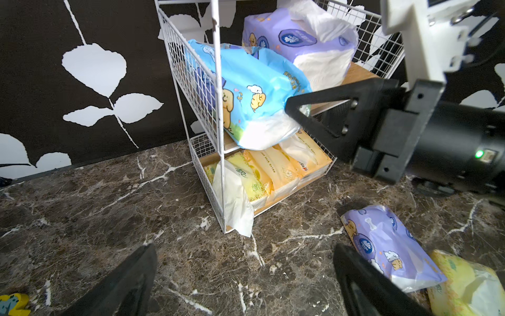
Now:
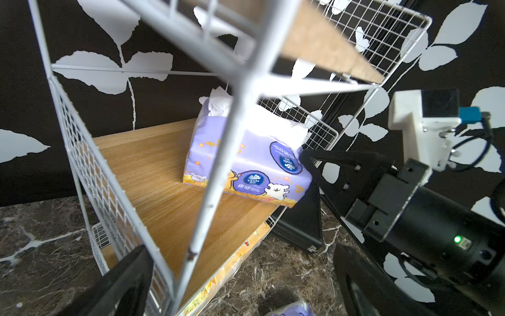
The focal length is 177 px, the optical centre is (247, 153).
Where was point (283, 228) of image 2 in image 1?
hidden
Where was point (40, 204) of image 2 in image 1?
[165, 146]
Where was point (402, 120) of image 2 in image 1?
moved
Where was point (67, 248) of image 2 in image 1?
[190, 171]
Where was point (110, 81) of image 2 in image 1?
[193, 37]
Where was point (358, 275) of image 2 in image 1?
on the gripper
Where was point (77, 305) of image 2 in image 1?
on the gripper
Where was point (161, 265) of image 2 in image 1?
moved
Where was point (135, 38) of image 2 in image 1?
out of view
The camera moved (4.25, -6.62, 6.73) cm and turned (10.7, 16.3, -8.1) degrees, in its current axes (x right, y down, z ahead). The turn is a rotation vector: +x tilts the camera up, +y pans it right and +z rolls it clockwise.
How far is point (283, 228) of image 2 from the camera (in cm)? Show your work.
In image 1: hidden, so can't triangulate
Depth by eye ≈ 45.9 cm
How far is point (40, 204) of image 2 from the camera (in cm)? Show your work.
In image 1: (165, 146)
Lens distortion: small
Corrected for the turn = (165, 146) rotated by (-10.7, -16.3, 8.1) degrees = (92, 163)
Parallax in x = 92 - 40 = 52 px
Pixels from centre = 92 - 247 = -155 px
Depth = (focal length · move right - pixels from centre · move ahead) / parallax = (177 · 4.25 - (-155) · 6.73) / 52 = (752.25 - (-1043.15)) / 52 = 1795.4 / 52 = 34.5 cm
